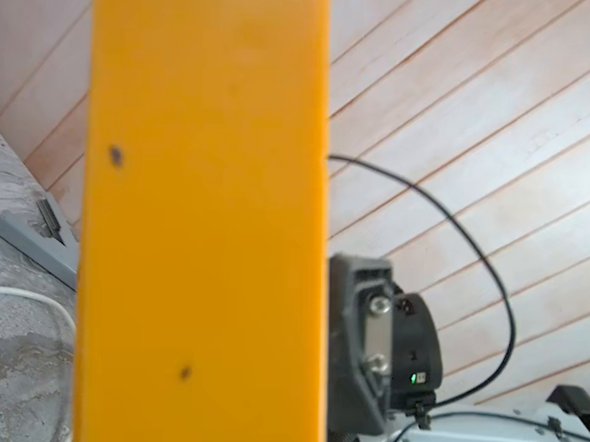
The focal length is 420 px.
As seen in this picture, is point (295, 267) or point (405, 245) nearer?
point (295, 267)

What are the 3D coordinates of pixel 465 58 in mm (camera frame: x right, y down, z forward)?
(195, -180, 602)

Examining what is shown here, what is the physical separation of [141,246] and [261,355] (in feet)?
0.064

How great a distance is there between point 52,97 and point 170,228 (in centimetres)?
64.0

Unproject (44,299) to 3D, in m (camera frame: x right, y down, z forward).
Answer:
(-0.292, 0.085, 0.436)

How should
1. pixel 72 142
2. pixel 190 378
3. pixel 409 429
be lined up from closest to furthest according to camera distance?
pixel 190 378 < pixel 409 429 < pixel 72 142

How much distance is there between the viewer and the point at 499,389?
72.4 centimetres

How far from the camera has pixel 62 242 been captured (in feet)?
1.657

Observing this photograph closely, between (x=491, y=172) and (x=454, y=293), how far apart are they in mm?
168

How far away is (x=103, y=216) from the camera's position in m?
0.049

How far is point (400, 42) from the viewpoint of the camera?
1.952 feet

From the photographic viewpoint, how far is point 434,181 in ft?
2.106

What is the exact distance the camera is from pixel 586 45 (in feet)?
1.973

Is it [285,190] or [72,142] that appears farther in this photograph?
[72,142]

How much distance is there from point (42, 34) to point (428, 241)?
1.996 feet

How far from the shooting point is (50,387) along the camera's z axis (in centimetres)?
39.0

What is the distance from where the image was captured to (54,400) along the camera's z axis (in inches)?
15.24

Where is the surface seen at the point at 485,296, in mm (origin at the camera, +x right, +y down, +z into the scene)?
(265, 108, 689)

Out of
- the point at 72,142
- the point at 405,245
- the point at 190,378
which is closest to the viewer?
the point at 190,378

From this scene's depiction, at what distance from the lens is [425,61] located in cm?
60.2

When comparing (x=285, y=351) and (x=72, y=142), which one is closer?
(x=285, y=351)

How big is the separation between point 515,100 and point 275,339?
63.8cm

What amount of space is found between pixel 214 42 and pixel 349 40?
0.573m
